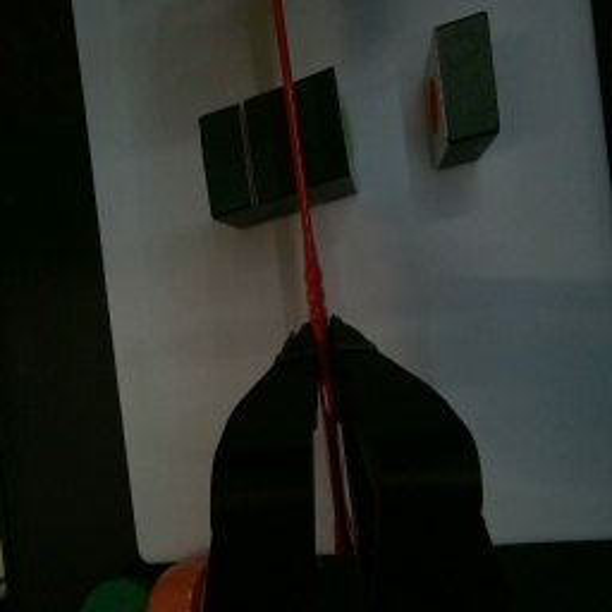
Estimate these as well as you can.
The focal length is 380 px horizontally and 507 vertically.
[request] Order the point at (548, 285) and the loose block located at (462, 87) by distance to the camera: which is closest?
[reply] the loose block located at (462, 87)
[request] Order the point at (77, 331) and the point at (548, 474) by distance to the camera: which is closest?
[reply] the point at (548, 474)
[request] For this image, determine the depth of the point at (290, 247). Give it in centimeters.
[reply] around 20.9 cm
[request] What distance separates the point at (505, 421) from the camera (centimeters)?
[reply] around 19.0 cm
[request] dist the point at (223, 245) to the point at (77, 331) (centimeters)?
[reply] around 10.9 cm
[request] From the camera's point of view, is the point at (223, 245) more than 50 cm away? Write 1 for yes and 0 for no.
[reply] 0
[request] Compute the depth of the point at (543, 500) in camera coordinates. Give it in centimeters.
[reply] around 18.7 cm
